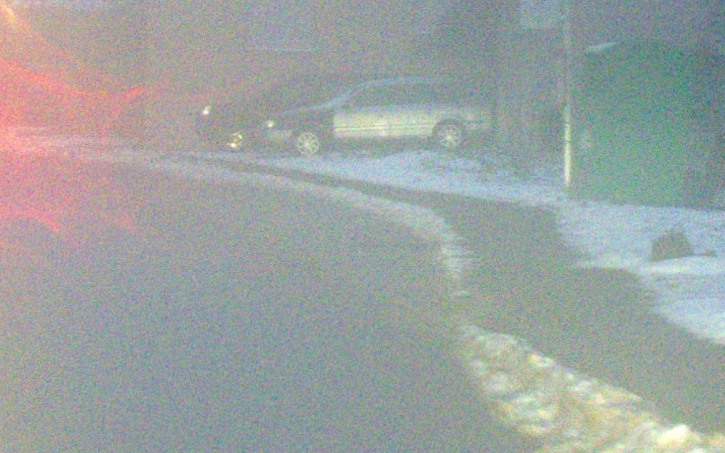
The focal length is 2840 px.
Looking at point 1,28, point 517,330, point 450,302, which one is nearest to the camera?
point 517,330

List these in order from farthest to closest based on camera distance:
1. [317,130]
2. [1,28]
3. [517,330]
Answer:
[1,28]
[317,130]
[517,330]

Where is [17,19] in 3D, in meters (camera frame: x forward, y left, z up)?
(71.01, 8.65, 5.16)

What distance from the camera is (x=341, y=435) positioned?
13.2m

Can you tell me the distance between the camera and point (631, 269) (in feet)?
77.5

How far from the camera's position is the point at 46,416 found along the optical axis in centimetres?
1368

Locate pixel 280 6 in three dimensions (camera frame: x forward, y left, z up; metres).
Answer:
(59.28, 1.71, 4.58)

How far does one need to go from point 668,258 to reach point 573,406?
1031 centimetres

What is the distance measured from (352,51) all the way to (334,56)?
0.39 m

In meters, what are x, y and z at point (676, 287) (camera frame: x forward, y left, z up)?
(21.32, -2.34, -0.45)

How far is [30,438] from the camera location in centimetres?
1278

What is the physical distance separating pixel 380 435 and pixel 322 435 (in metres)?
0.35

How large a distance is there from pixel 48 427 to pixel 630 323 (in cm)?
569

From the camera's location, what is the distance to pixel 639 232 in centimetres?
2858

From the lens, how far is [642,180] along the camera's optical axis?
34827 mm

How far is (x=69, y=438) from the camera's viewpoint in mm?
12849

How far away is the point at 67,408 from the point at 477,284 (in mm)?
9039

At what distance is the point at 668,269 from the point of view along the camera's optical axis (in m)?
22.8

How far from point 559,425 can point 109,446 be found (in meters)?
2.13

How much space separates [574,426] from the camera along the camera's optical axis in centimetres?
1316

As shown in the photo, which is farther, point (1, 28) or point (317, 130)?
point (1, 28)

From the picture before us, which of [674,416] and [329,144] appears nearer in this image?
[674,416]

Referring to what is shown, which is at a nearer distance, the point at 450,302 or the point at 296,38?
the point at 450,302
